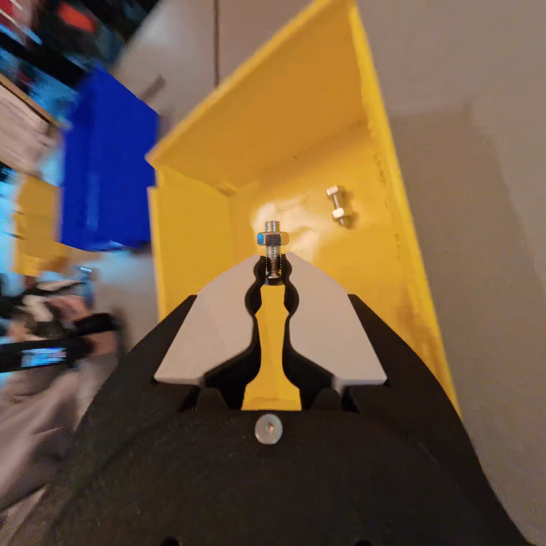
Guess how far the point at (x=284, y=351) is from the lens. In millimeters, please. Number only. 74
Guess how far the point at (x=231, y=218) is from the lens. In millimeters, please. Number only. 306
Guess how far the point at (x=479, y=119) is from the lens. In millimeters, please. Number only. 172
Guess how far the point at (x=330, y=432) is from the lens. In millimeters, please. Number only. 49
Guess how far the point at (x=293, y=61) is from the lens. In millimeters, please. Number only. 161
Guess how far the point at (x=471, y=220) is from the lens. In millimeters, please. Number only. 172
